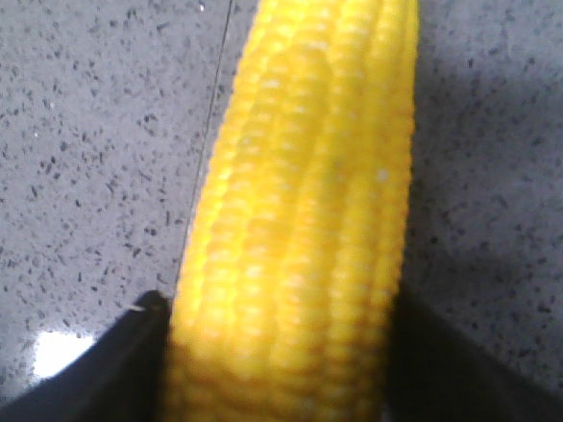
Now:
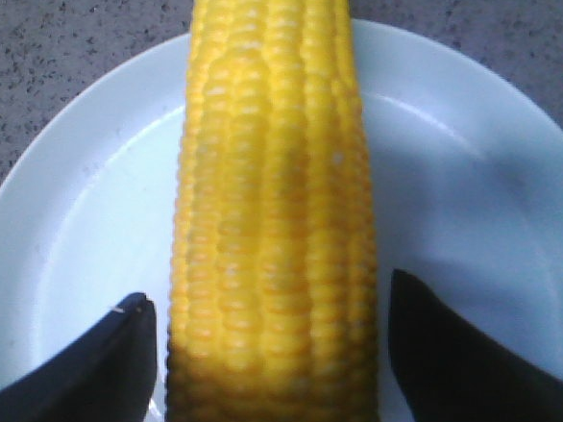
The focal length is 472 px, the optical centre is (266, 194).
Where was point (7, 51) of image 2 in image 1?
out of view
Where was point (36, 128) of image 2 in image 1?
out of view
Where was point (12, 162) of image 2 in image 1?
out of view
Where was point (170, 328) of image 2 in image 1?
moved
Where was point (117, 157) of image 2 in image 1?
out of view
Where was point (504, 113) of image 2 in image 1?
out of view
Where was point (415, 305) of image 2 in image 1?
on the gripper
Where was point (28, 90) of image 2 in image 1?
out of view
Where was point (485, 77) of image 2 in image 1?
out of view
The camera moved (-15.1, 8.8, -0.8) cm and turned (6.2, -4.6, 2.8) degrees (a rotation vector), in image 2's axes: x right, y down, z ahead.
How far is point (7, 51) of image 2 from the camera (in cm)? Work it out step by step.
Match in image 1: out of view, so can't triangulate
Estimated depth ≈ 18.4 cm
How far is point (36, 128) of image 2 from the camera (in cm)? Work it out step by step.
Match in image 1: out of view, so can't triangulate
Estimated depth ≈ 17.4 cm
